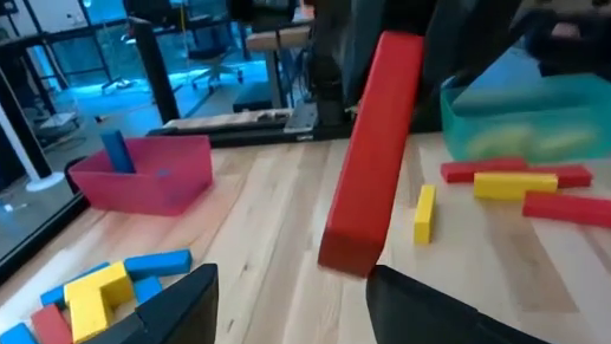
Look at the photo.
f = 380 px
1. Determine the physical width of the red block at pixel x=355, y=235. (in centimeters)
~1.4 cm.
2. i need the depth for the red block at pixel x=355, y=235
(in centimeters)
~9.0 cm.
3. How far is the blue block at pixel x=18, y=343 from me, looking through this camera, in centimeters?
~34.5 cm.
